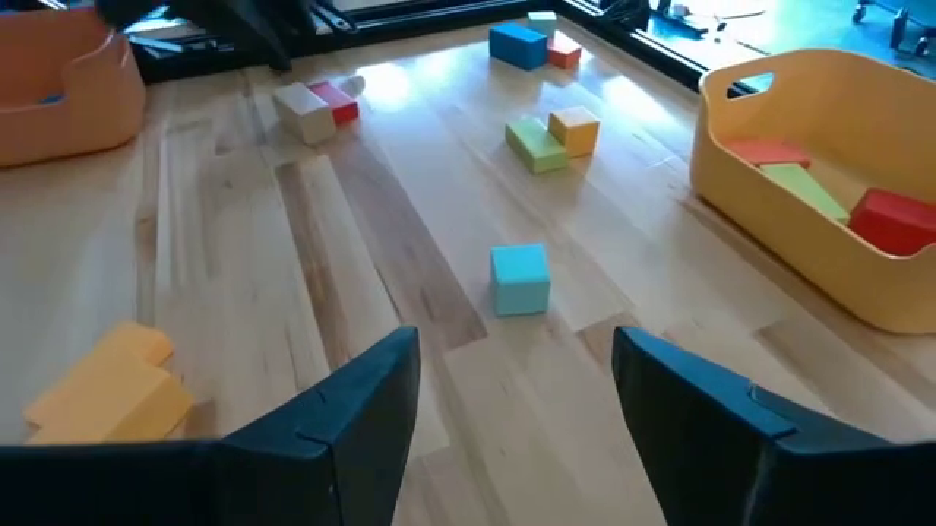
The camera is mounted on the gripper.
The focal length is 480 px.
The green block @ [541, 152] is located 28.7 cm from the end effector's fingertips.
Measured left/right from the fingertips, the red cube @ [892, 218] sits 24.3 cm right.
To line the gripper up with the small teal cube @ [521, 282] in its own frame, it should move 1.3 cm right and 4.4 cm down.
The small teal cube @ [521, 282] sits 15.0 cm from the gripper's fingertips.
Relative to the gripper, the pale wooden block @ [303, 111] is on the left.
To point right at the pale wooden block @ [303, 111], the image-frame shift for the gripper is up.
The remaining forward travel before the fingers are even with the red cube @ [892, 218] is 18.5 cm.
